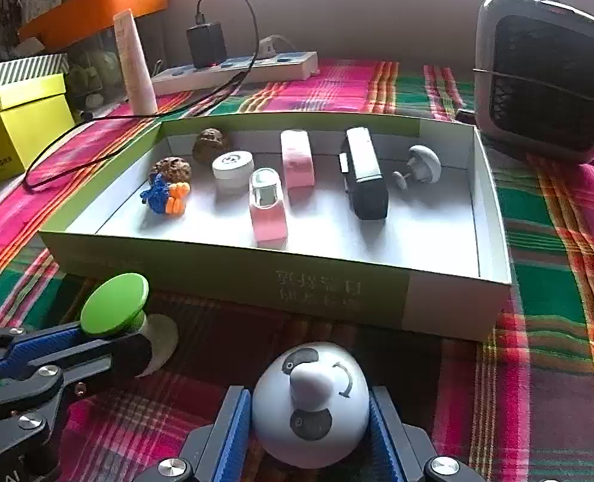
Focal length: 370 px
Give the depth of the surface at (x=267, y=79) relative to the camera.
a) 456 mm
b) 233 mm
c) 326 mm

a)

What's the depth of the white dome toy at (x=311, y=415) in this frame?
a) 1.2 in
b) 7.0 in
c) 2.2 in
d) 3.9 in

d)

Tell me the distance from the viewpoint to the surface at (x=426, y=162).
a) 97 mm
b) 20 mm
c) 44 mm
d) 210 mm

d)

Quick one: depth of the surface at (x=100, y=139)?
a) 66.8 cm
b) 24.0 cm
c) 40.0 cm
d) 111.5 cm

c)

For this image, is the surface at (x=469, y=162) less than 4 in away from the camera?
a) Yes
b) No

b)

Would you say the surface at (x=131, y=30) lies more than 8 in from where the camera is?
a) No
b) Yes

b)

